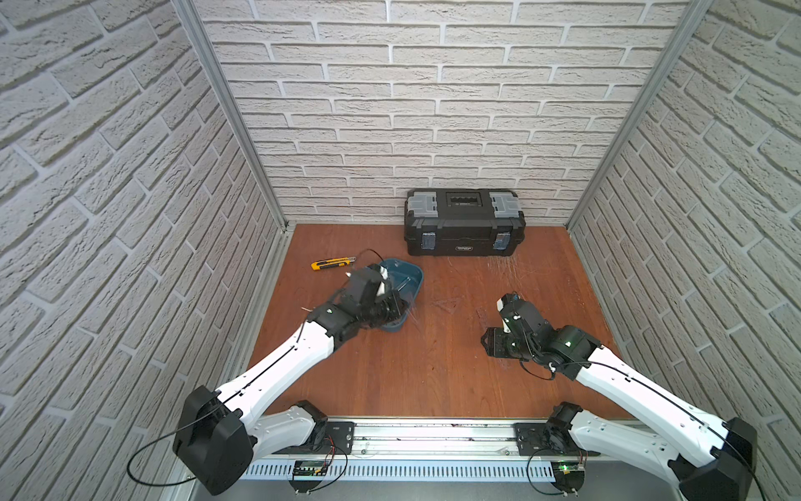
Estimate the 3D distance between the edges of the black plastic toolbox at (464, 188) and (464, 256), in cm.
24.9
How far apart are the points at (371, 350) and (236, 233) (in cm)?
55.7
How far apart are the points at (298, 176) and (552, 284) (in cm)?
98.4
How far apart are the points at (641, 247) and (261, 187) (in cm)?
125.5
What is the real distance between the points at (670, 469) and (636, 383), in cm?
13.7
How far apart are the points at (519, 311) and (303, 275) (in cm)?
77.3
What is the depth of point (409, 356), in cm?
89.6
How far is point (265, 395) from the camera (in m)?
0.438
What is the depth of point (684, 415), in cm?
43.3
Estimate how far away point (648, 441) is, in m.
0.521
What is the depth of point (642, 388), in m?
0.466
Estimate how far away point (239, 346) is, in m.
0.955
